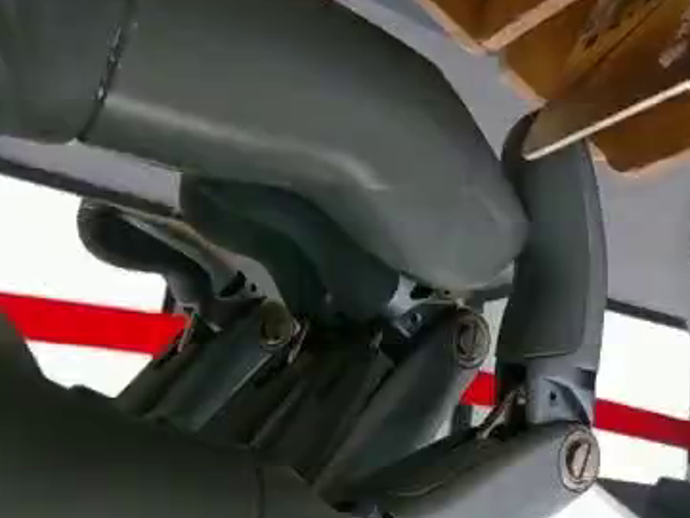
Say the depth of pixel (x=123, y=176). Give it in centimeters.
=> 303.1 cm
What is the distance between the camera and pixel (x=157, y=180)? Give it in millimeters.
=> 3009 mm
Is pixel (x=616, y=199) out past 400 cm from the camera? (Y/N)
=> N
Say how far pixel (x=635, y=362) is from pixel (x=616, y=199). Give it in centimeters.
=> 130.7 cm
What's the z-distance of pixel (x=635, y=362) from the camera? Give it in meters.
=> 3.503 m
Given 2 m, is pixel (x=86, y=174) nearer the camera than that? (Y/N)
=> N
